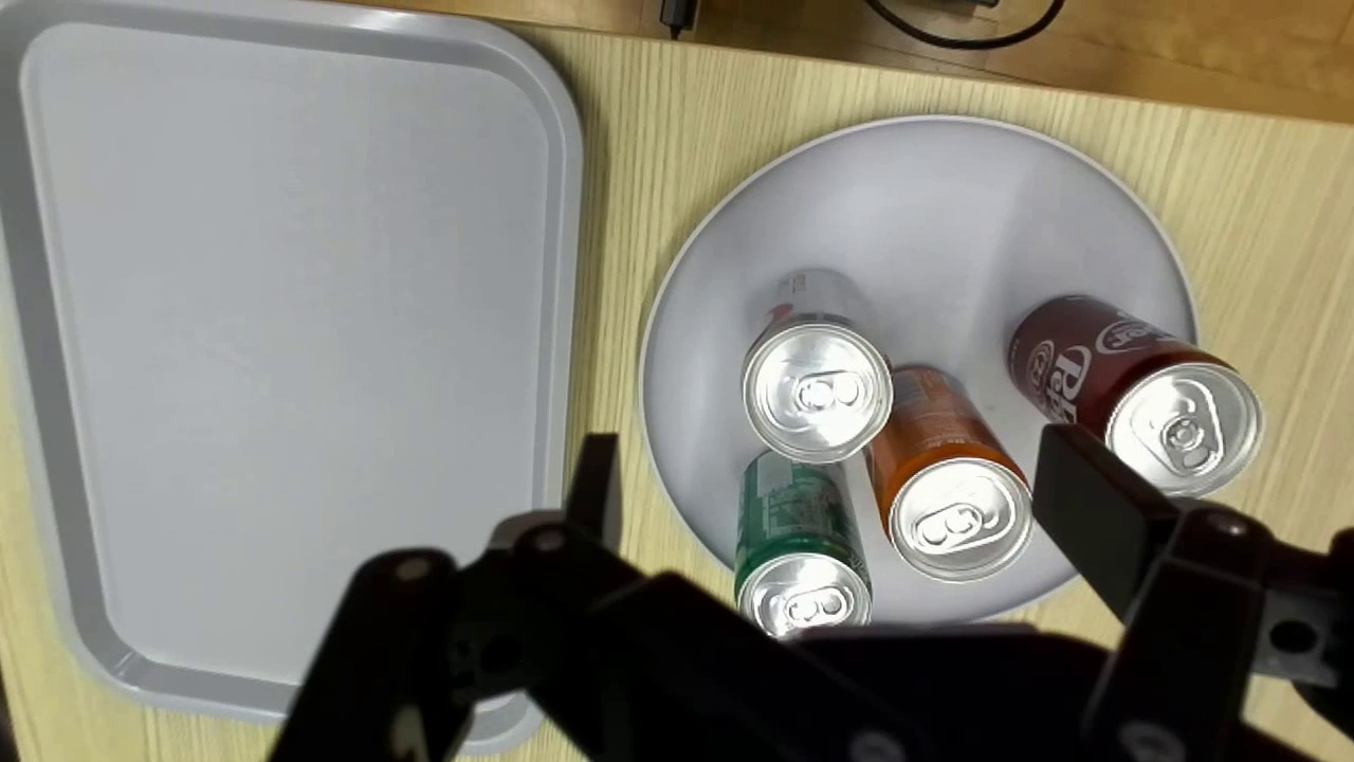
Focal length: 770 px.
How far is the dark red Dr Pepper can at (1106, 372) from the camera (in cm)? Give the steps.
Actual span ≈ 11.1 cm
Endpoints: (1023, 320), (1249, 462)
Apparent span = √((1249 - 1023)² + (462 - 320)²) = 267 px
Depth = focal length · actual span / apparent span = 770 · 11.1 / 267 = 32.0 cm
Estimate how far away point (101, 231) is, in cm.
40.1
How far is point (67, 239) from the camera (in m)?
0.404
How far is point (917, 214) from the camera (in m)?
0.360
